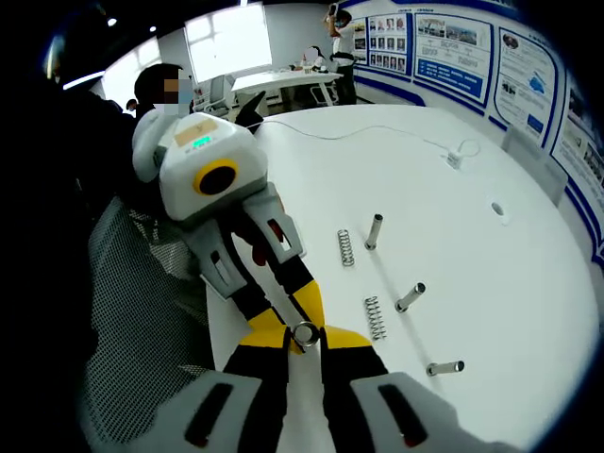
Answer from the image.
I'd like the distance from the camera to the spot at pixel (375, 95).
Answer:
2.763 m
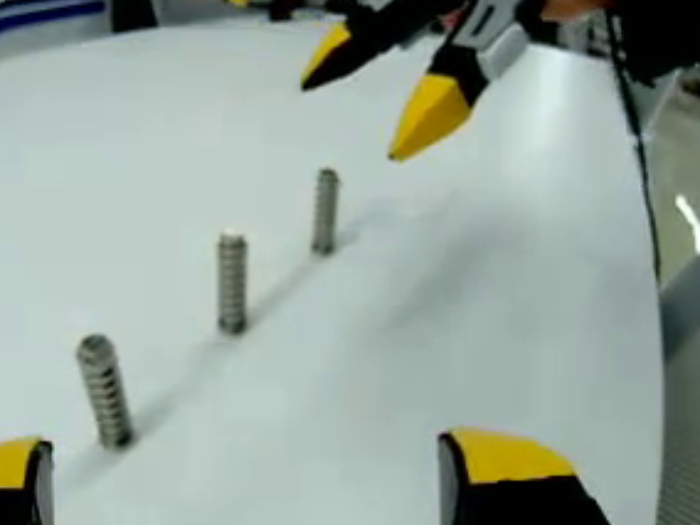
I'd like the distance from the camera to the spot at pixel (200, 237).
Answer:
0.355 m
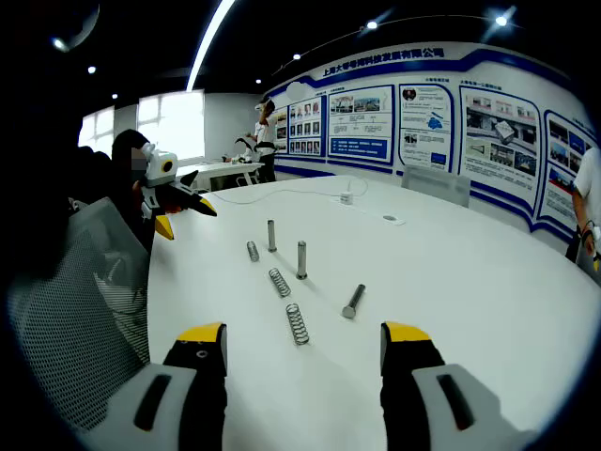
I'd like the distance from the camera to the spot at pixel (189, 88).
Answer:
2.894 m
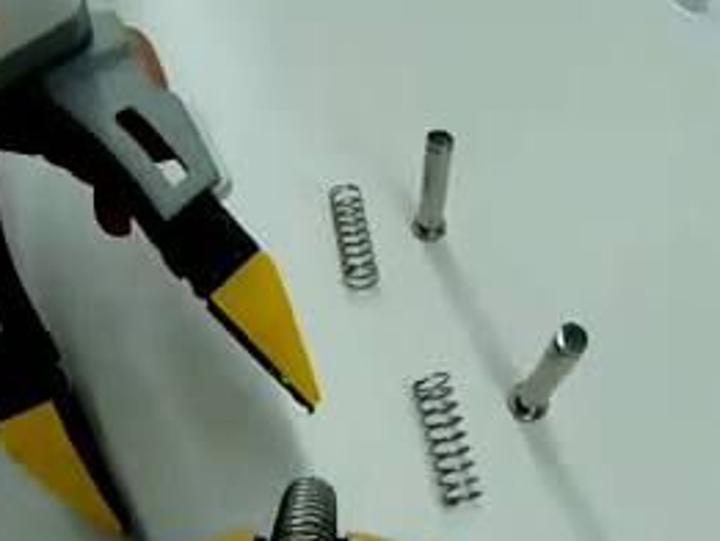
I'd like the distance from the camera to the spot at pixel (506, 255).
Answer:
0.269 m
